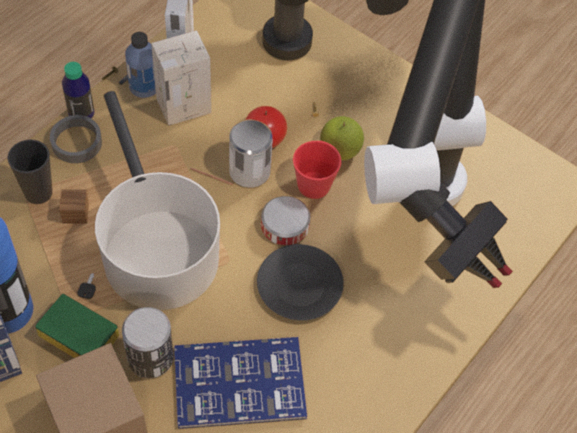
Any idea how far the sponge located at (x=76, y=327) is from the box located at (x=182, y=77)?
1.6 feet
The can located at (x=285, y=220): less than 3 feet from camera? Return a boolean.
false
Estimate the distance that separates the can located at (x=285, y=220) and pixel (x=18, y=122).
5.0 feet
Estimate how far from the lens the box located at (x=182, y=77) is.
6.0 feet
